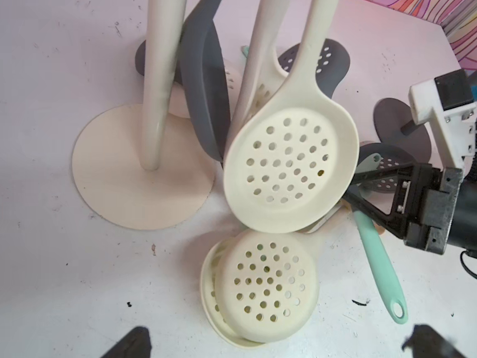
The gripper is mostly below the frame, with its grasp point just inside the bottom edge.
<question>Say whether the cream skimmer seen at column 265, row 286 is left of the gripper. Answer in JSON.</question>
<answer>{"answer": true}</answer>
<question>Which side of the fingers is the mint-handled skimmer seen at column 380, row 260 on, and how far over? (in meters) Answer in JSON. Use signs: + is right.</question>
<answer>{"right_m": 0.098}</answer>
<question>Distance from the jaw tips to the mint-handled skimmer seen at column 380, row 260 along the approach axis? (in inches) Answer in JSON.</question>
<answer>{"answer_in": 6.0}</answer>
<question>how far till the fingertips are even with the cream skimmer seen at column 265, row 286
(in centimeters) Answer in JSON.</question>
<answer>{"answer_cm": 12.8}</answer>
